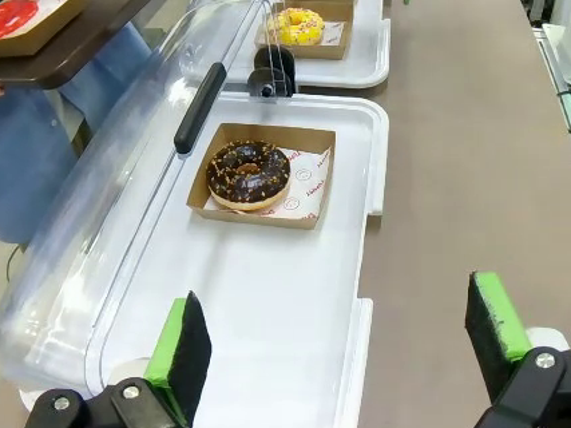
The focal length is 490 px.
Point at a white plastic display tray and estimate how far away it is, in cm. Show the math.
Location: (276, 288)
Opposite edges: (123, 263), (356, 289)
Span in pixels = √((356 - 123)² + (289 - 263)²) = 234 px
Actual span ≈ 23.6 cm
Distance = focal length × actual span / span in pixels = 490 × 23.6 / 234 = 49.4 cm
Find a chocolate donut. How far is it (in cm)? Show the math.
Location: (249, 170)
Opposite edges: (207, 175), (289, 175)
Span in pixels = 289 - 207 = 82 px
Actual span ≈ 9.3 cm
Distance = focal length × actual span / span in pixels = 490 × 9.3 / 82 = 55.6 cm
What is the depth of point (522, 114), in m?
0.667
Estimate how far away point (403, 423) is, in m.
0.369
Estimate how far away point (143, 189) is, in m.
0.553
